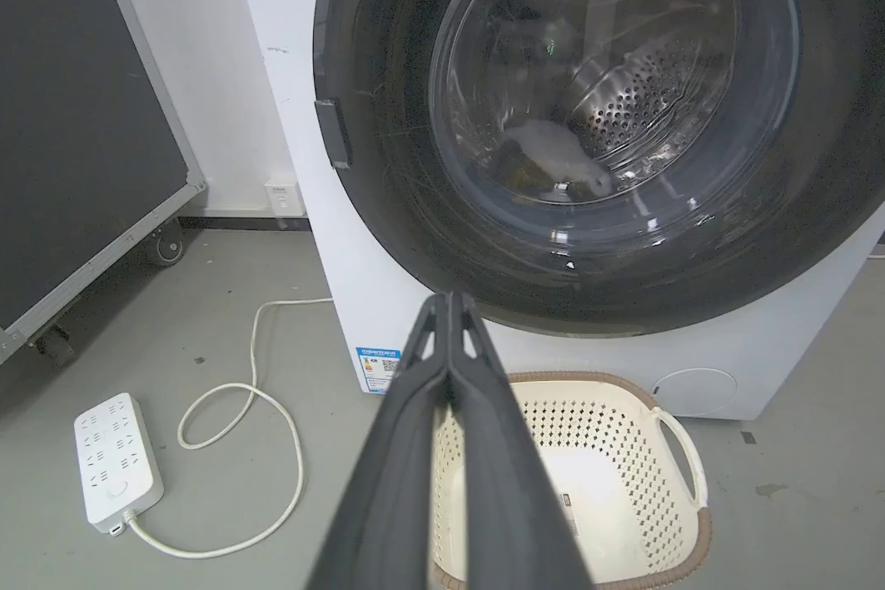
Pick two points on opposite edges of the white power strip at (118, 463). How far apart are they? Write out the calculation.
True span ≈ 11.1 cm
Edge pixels: (81, 475), (153, 454)
Span in pixels = √((153 − 81)² + (475 − 454)²) = 75 px
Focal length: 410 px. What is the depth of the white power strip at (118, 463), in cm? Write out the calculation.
Depth = focal length × true span / span in pixels = 410 × 11.1 / 75 = 60.7 cm
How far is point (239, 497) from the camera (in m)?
0.58
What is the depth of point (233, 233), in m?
1.20
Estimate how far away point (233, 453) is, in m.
0.64
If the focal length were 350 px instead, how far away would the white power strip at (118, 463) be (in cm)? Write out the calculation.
Depth = focal length × true span / span in pixels = 350 × 11.1 / 75 = 51.8 cm
